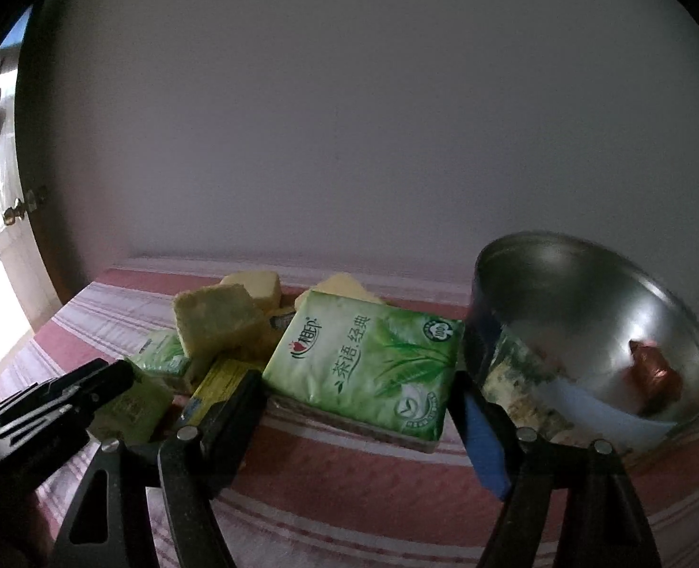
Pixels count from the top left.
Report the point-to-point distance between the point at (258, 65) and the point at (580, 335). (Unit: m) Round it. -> 0.47
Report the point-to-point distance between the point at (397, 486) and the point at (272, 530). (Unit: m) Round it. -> 0.08
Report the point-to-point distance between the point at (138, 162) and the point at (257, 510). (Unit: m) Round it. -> 0.54
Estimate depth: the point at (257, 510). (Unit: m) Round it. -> 0.13
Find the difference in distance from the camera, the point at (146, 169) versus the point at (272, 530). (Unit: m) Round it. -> 0.27
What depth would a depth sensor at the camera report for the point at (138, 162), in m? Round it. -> 0.38
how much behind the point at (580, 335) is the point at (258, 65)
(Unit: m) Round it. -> 0.04
